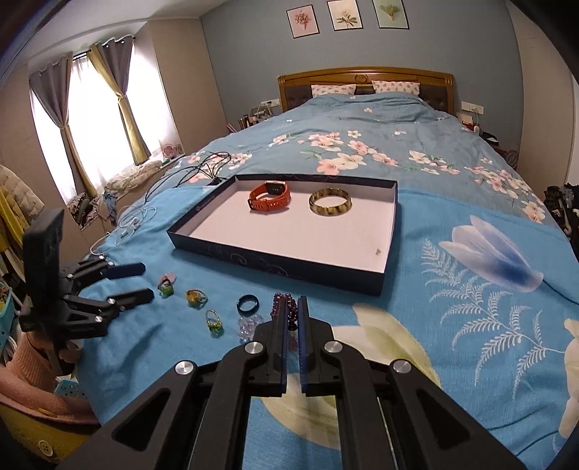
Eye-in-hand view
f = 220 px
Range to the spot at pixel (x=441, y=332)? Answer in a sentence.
The camera sees the spot at pixel (x=441, y=332) at a depth of 14.8 cm.
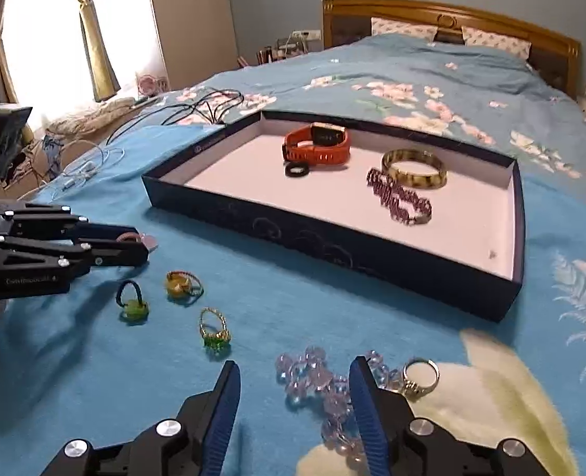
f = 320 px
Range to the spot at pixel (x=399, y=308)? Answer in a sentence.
The camera sees the spot at pixel (x=399, y=308) at a depth of 16.5 cm.
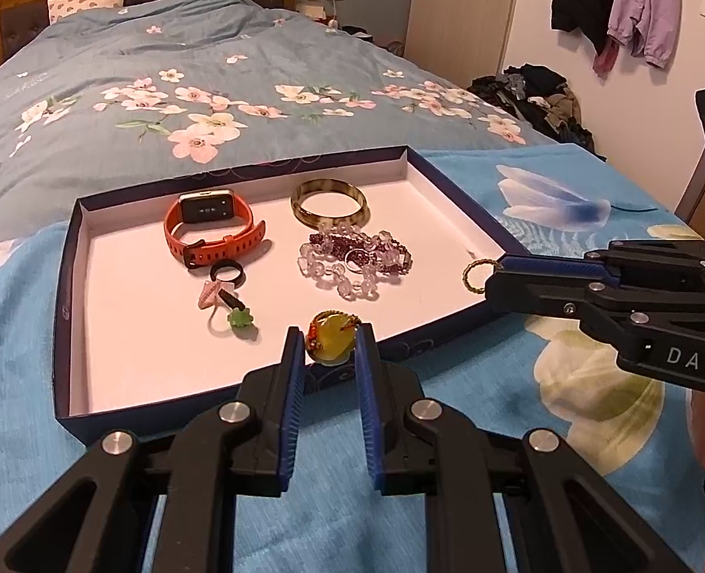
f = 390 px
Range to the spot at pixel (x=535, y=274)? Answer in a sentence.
The camera sees the spot at pixel (x=535, y=274) at a depth of 14.9 cm.
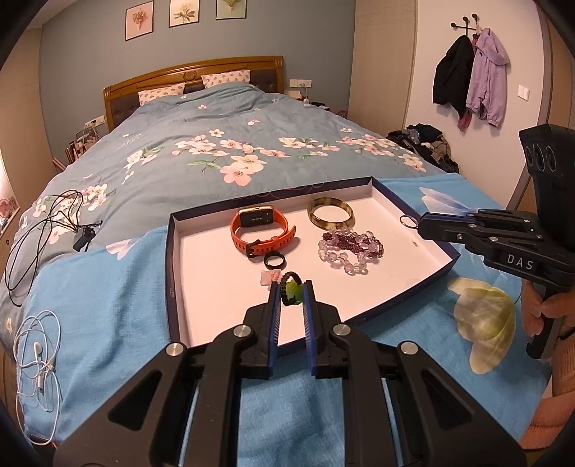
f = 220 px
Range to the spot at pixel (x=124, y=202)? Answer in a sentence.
The camera sees the spot at pixel (x=124, y=202) at a depth of 40.0 cm.
